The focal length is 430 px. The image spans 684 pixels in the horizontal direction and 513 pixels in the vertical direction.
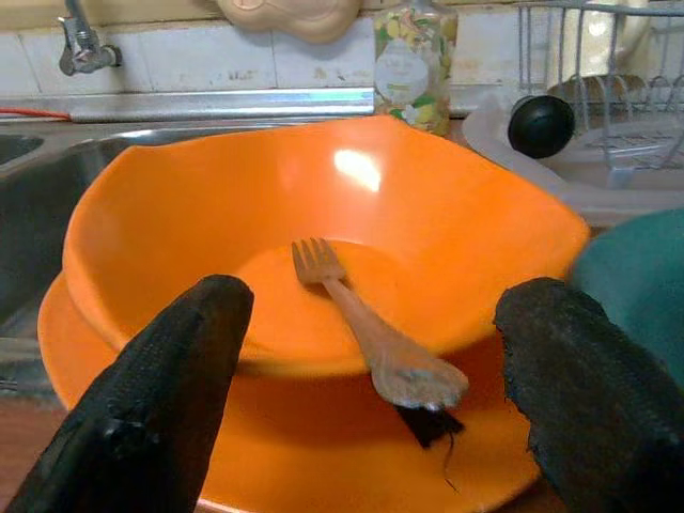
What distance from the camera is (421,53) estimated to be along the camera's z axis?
0.408m

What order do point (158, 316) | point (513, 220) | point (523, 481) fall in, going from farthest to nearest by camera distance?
1. point (513, 220)
2. point (523, 481)
3. point (158, 316)

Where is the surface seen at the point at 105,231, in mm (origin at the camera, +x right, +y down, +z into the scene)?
(-97, -9, 175)

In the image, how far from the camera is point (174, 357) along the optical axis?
69 millimetres

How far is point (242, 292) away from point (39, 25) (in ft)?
2.407

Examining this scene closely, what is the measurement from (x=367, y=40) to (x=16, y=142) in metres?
0.498

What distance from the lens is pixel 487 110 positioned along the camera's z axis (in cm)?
45.9

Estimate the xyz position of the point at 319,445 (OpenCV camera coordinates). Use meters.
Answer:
(-0.008, 0.065, 0.144)

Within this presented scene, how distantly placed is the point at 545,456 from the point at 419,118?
0.402 m

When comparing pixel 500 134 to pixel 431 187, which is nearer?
pixel 431 187

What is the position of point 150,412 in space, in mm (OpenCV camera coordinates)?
(-27, 22, 59)

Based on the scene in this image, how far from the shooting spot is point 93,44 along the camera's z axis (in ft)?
1.813

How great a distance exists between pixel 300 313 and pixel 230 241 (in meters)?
0.062

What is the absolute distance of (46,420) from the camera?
170 millimetres

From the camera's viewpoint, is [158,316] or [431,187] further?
[431,187]

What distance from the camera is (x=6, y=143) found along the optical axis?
0.595 meters

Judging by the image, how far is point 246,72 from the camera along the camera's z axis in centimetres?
58.2

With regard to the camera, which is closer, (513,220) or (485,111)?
(513,220)

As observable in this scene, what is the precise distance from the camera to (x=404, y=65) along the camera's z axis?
42.1cm

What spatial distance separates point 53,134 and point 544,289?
2.173 ft

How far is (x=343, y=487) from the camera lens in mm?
128

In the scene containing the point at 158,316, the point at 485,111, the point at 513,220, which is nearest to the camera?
the point at 158,316

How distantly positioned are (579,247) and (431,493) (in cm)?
9.0
